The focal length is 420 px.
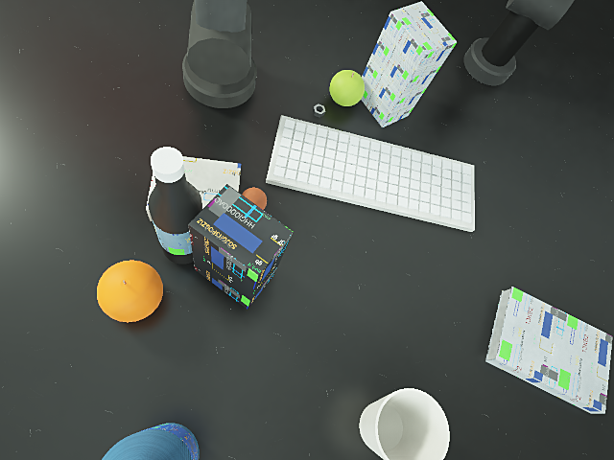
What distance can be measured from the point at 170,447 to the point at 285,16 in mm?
769

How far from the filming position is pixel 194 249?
0.514m

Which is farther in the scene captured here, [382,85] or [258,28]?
[258,28]

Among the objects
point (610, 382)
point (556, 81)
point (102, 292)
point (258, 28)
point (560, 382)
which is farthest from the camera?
point (556, 81)

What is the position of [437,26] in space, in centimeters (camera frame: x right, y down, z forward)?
(19.7, -30.7, 63.2)

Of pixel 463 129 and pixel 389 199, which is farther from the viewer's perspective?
pixel 463 129

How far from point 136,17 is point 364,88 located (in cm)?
42.5

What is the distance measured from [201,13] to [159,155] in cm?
28.7

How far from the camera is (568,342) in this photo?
644mm

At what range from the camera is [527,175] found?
2.594 ft

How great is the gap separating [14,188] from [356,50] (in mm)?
634

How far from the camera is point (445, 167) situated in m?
0.738

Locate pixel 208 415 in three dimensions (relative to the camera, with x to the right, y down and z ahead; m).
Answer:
(-0.124, 0.235, 0.532)

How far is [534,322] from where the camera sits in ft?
2.118

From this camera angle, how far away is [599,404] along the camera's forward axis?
61.5 centimetres

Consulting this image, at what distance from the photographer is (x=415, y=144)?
766mm

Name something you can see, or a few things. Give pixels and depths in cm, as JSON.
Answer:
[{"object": "box", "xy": [237, 244], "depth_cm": 45.0}, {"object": "bottle", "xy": [173, 204], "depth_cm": 44.8}, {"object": "keyboard", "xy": [372, 173], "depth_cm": 70.2}, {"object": "cup", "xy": [406, 426], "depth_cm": 56.2}]

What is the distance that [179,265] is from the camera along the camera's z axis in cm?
59.7
